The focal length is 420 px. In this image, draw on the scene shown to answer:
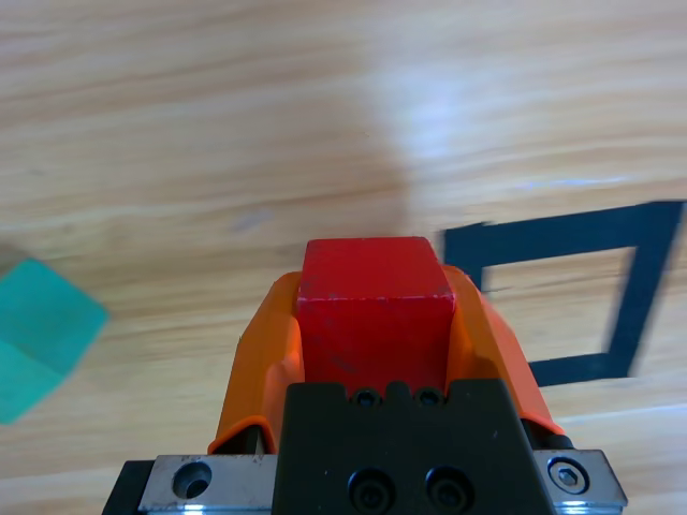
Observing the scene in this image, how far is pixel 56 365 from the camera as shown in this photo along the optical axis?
15.5 cm

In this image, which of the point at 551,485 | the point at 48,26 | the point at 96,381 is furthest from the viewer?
the point at 96,381

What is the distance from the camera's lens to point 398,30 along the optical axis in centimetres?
13.6

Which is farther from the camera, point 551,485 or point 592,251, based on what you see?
point 592,251

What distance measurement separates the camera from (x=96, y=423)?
22.6cm

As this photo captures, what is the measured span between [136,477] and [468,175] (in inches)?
5.56

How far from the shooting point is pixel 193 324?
0.637 ft

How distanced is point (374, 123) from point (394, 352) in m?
0.08

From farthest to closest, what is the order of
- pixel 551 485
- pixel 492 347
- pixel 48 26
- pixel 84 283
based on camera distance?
1. pixel 84 283
2. pixel 48 26
3. pixel 492 347
4. pixel 551 485

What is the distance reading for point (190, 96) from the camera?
144mm

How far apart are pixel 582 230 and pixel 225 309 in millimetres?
157

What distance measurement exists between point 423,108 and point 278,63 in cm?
5.2

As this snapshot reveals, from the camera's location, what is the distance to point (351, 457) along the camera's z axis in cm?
6.6

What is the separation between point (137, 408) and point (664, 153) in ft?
0.88

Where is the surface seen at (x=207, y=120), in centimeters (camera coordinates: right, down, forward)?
(-4.7, -4.9, 14.8)

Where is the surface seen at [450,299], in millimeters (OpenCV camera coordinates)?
(27, 10, 107)

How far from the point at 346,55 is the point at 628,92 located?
10.0 centimetres

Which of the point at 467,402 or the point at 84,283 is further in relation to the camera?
the point at 84,283

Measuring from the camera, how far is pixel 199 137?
0.496 feet

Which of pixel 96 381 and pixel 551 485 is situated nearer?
pixel 551 485

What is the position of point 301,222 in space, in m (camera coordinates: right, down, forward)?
(-0.017, -0.015, 0.170)

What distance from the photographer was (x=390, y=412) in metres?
0.07

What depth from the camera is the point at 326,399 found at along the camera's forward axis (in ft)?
0.25
